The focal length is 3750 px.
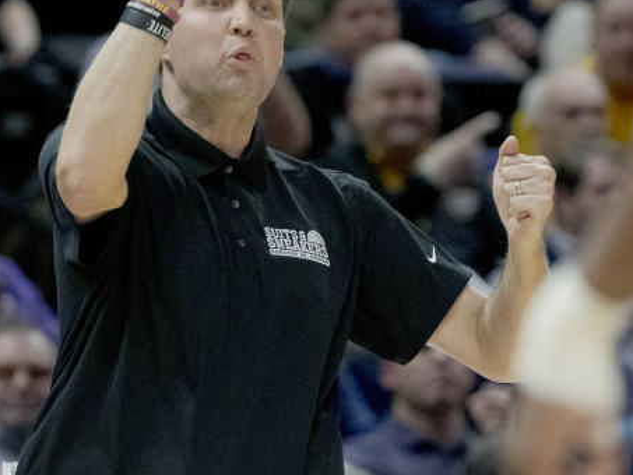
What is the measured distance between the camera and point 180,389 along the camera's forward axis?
685cm

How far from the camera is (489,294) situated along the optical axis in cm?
781

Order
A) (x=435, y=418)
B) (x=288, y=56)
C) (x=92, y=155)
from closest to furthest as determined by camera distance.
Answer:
(x=92, y=155), (x=435, y=418), (x=288, y=56)

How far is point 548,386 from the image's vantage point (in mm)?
3575

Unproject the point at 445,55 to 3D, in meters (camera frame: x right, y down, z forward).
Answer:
(0.61, -0.86, 17.78)

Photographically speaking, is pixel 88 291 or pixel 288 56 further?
pixel 288 56

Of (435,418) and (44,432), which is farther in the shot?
(435,418)

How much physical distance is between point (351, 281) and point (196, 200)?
1.47ft

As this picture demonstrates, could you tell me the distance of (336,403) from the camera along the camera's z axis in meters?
7.34

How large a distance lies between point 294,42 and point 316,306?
31.9 ft

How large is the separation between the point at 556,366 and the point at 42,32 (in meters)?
12.9

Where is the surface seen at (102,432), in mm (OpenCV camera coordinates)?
(-389, 355, 6828)

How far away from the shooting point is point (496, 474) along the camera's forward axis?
11377 mm

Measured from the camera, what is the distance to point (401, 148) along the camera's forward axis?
14950mm

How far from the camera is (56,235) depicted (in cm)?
711

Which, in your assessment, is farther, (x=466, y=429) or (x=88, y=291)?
(x=466, y=429)

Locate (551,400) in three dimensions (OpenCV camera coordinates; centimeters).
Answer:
(23, 16, 360)

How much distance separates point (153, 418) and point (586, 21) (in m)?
11.0

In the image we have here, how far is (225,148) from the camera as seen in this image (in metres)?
7.44

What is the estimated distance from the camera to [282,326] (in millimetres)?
7049

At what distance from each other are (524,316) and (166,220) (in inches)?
29.3

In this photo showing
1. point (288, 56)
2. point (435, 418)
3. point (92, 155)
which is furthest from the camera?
point (288, 56)

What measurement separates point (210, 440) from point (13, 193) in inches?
332
